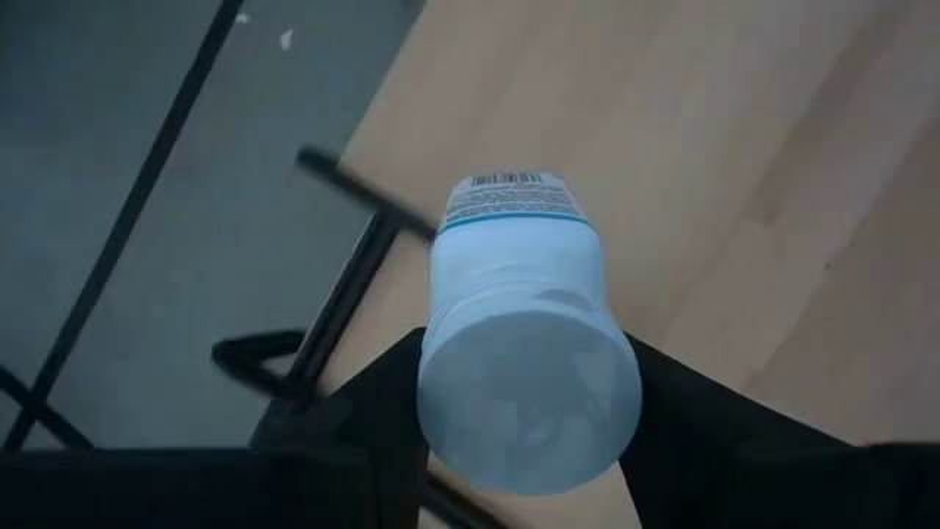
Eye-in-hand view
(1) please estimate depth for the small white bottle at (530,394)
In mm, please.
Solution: 78 millimeters.
